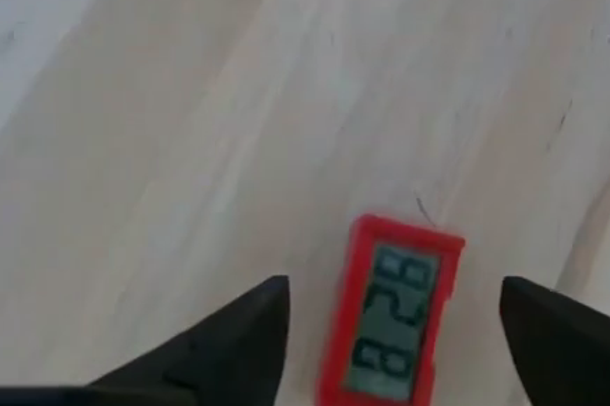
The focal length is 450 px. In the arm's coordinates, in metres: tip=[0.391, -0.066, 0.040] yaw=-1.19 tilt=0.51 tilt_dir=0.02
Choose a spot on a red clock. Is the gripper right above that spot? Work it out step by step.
Red clock: at (374, 382)
Where the gripper would land: (364, 286)
Error right in the picture ≈ 0.003 m
Error up in the picture ≈ -0.030 m
Picture right, in the arm's axes = (cos(yaw), sin(yaw)) = (cos(-1.19), sin(-1.19)) = (0.372, -0.928)
Picture up, in the arm's axes = (-sin(yaw), cos(yaw)) = (0.928, 0.372)
Move = error right · picture right + error up · picture up = 0.003 · (0.372, -0.928) + (-0.030) · (0.928, 0.372) = (-0.027, -0.014) m
New position = tip + move = (0.391, -0.066) + (-0.027, -0.014) = (0.364, -0.080) m
Distance to move = √((-0.027)² + (-0.014)²) = 0.030 m
Lined up (within 0.02 m)? 0.030 ≥ 0.02, so no
